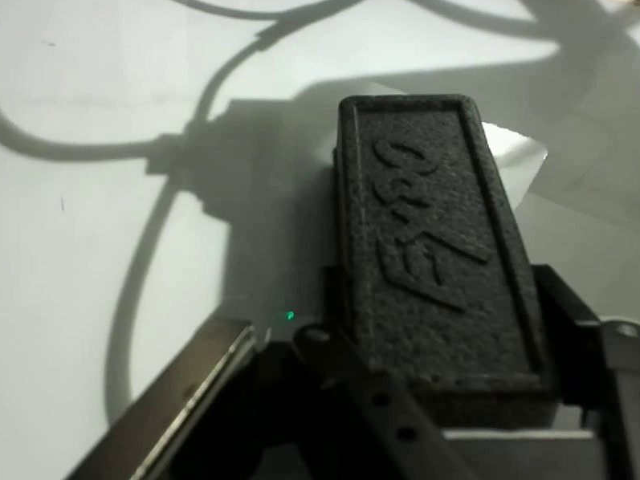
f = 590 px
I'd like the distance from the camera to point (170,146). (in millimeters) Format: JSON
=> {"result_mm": 226}
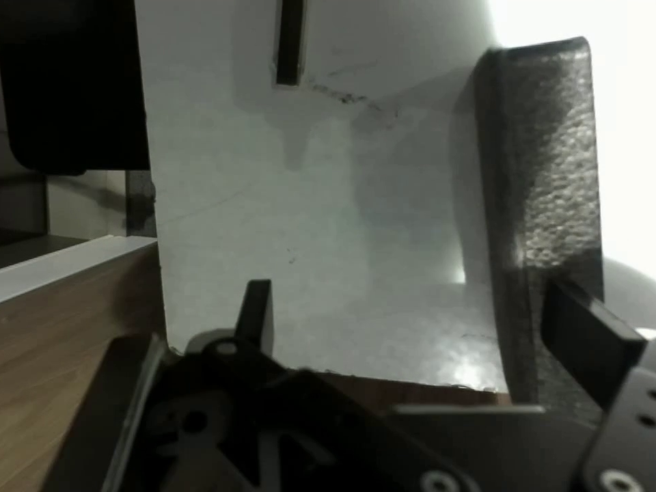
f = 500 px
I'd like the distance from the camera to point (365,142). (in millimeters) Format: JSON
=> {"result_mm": 212}
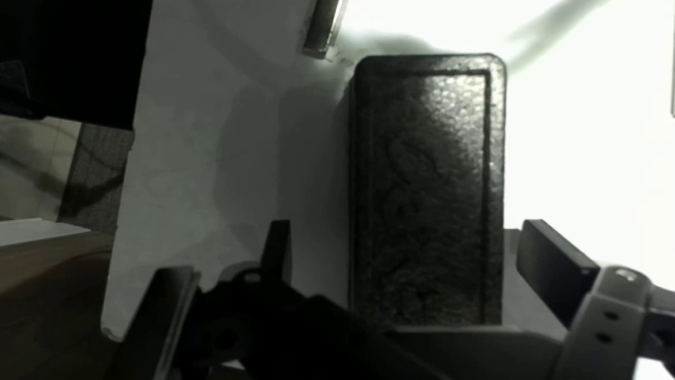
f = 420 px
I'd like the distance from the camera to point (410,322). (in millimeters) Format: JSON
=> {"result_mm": 143}
